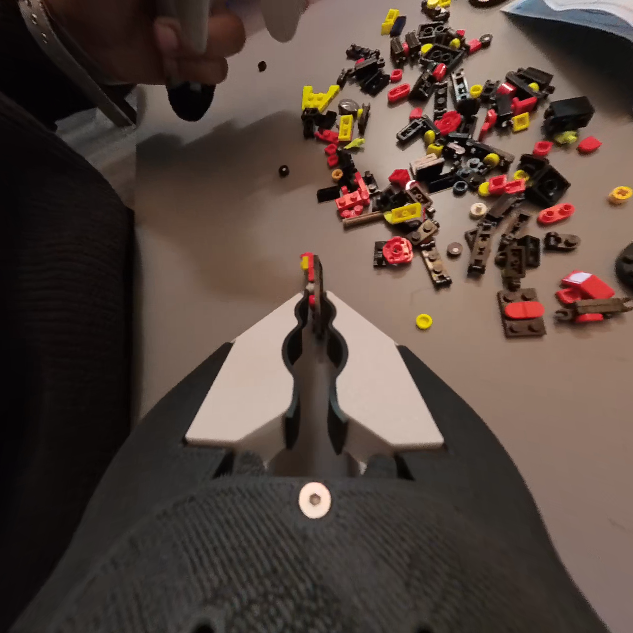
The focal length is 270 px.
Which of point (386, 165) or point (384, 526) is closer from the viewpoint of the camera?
point (384, 526)

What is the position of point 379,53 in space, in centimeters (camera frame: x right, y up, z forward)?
(4.9, 20.4, 20.7)

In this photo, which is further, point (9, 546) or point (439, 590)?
point (9, 546)

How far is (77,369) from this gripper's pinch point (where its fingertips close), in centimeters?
15.4

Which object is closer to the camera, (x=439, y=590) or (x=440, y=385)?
(x=439, y=590)

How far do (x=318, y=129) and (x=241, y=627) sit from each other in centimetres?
24.9

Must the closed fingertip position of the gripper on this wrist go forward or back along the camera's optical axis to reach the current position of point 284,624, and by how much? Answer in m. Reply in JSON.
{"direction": "back", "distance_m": 0.116}

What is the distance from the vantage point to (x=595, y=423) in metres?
0.115

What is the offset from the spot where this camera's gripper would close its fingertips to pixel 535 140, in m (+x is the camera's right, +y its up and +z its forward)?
(0.130, 0.090, 0.005)

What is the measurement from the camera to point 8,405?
0.140 metres

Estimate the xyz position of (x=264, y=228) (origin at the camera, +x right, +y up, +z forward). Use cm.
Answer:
(-3.8, 6.4, 19.5)

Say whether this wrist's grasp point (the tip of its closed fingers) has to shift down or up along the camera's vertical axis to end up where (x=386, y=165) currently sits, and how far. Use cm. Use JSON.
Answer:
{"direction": "up", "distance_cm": 8.8}

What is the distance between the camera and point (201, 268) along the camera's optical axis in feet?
0.657

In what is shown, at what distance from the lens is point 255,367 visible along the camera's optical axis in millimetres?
84

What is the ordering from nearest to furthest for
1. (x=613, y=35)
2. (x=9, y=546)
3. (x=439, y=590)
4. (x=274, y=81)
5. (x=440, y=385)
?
(x=439, y=590)
(x=440, y=385)
(x=9, y=546)
(x=613, y=35)
(x=274, y=81)

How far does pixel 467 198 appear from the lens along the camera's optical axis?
0.522 feet

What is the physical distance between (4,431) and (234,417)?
0.160 meters

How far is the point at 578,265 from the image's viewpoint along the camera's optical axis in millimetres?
134

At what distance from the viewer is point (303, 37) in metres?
0.242

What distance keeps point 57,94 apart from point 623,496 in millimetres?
437

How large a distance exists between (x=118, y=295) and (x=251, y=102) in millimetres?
201

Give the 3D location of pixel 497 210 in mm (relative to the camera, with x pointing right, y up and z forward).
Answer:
(98, 57, 144)

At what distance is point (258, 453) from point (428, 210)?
0.156m

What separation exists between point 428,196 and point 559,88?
0.106m

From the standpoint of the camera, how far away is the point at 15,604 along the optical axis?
0.447 ft

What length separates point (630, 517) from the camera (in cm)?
10.5

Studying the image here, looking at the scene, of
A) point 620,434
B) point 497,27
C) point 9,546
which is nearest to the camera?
point 620,434
